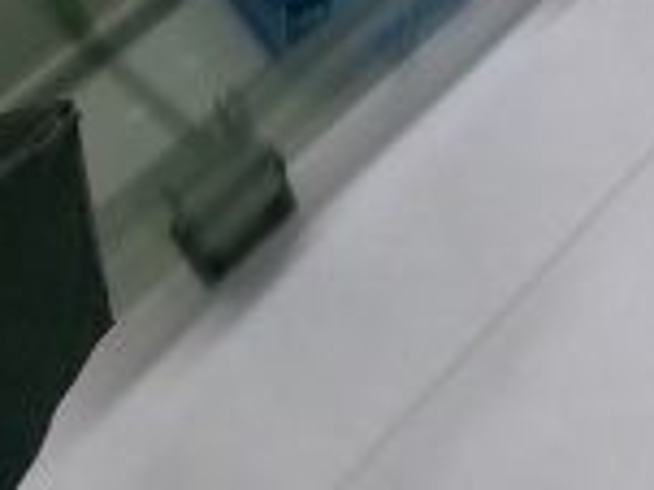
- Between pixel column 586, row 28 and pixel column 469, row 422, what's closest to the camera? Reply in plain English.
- Out of pixel column 586, row 28 and pixel column 469, row 422, closest to the camera is pixel column 469, row 422.
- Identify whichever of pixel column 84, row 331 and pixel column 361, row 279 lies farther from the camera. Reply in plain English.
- Of pixel column 84, row 331 and pixel column 361, row 279, the camera is farther from pixel column 361, row 279.
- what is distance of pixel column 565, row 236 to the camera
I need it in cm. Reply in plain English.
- The camera depth at pixel column 565, row 236 is 20.7 centimeters.
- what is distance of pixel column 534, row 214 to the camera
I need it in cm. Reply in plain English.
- The depth of pixel column 534, row 214 is 20.9 centimeters.
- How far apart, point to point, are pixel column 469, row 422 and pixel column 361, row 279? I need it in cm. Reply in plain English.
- Pixel column 361, row 279 lies at a distance from pixel column 469, row 422 of about 3.9 centimeters.
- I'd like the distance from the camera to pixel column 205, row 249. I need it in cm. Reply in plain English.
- The distance from the camera to pixel column 205, row 249 is 19.1 centimeters.
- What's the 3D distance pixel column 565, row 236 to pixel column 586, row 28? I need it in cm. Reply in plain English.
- The segment joining pixel column 565, row 236 and pixel column 586, row 28 has a length of 5.7 centimeters.
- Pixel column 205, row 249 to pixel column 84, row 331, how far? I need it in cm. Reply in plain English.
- The distance separating pixel column 205, row 249 and pixel column 84, row 331 is roughly 9.3 centimeters.
